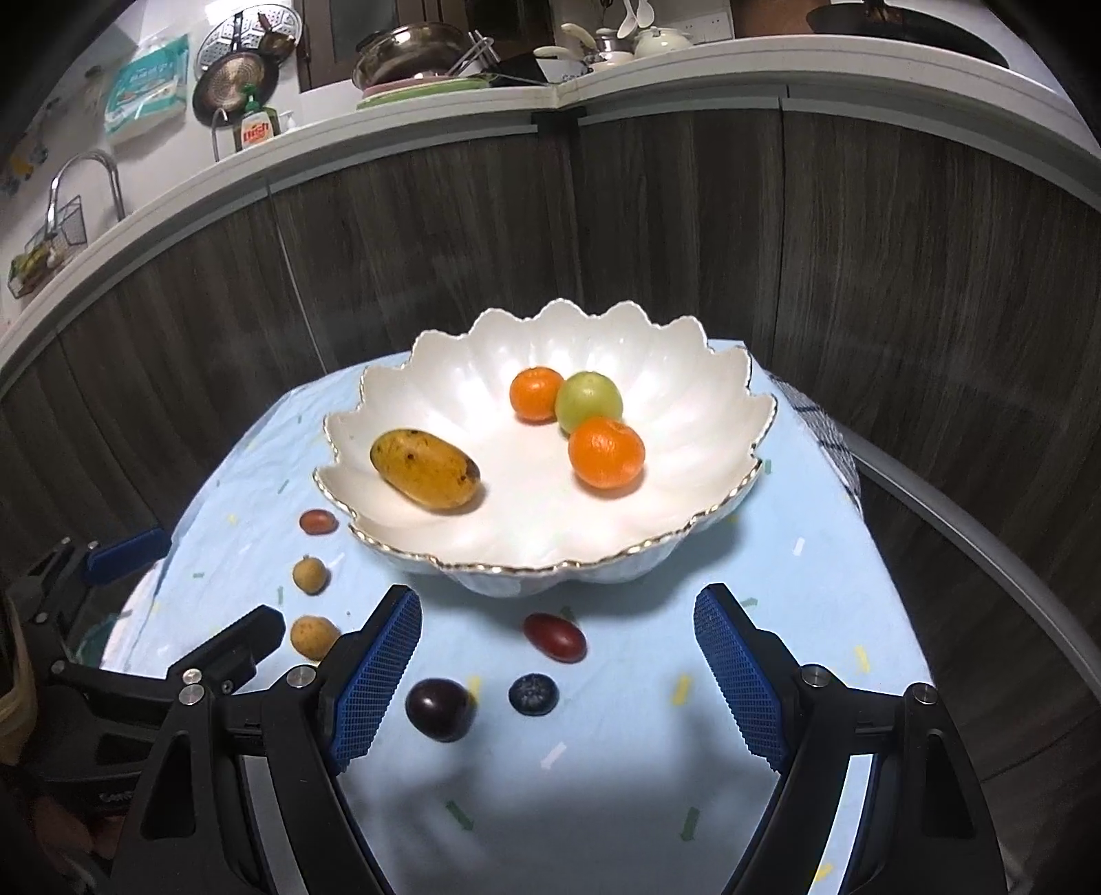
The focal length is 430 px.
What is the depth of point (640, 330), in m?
0.333
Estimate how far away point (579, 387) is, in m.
0.283
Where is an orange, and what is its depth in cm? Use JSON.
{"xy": [605, 449], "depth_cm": 24.3}
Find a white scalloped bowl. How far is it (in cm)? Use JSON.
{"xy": [537, 529], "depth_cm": 24.7}
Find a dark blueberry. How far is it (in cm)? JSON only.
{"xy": [533, 694], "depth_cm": 16.9}
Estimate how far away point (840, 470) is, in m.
0.259
